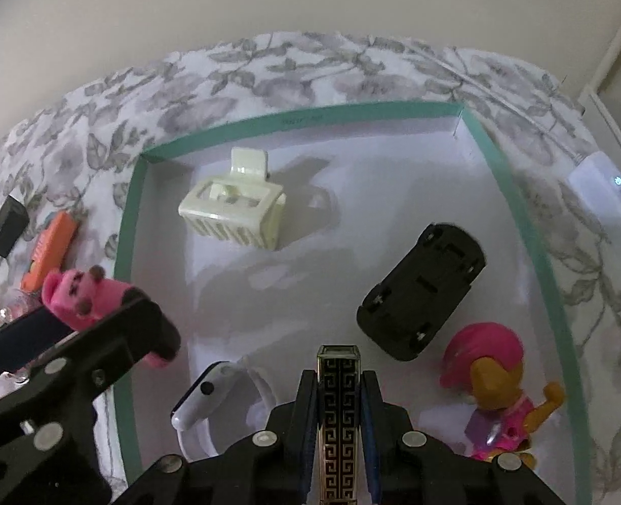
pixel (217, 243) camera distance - 19 cm.
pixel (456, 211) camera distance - 18 cm.
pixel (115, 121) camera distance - 27 cm.
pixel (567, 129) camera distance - 23 cm.
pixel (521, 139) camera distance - 22 cm.
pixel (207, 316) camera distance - 17 cm.
